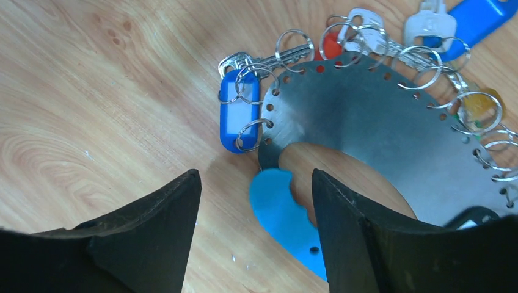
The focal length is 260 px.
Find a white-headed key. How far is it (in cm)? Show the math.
Position in the image: (430, 21)
Opposite edges: (407, 19), (456, 29)
Apparent span = sqrt((456 - 407)^2 + (29 - 19)^2) = 50 px
Real span ≈ 2.5 cm
Distance from the camera = focal length * real span / apparent span = 260 * 2.5 / 50 = 13.0 cm
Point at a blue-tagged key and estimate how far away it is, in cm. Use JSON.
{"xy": [232, 116], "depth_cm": 15.2}
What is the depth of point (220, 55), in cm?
15.2
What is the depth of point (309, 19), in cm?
14.4
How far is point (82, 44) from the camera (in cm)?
15.7
